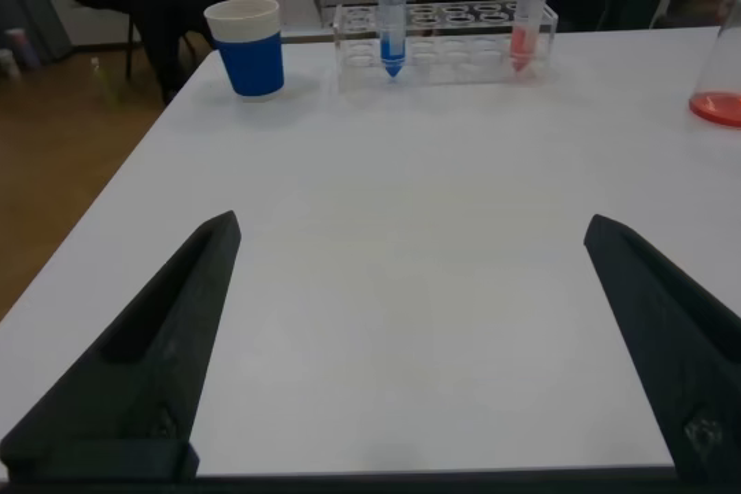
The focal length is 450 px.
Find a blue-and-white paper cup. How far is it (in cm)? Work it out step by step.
Location: (243, 19)
Endpoints: (219, 51), (280, 47)
Size in the image = √((280 − 219)² + (51 − 47)²) = 61 px
Physical size ≈ 6.2 cm
Depth = focal length × physical size / size in the image = 450 × 6.2 / 61 = 45.7 cm
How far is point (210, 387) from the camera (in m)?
0.242
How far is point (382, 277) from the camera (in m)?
0.297
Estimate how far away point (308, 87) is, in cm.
52.5
